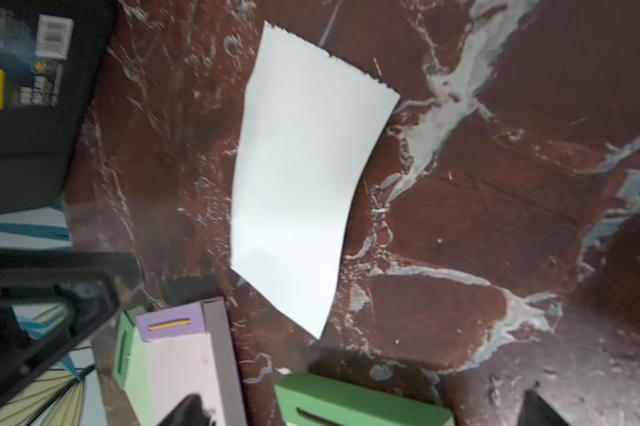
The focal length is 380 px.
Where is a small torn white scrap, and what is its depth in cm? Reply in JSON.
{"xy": [316, 108], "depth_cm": 17.5}
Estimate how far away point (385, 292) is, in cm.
16.4
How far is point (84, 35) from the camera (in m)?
0.30
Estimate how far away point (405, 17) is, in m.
0.14
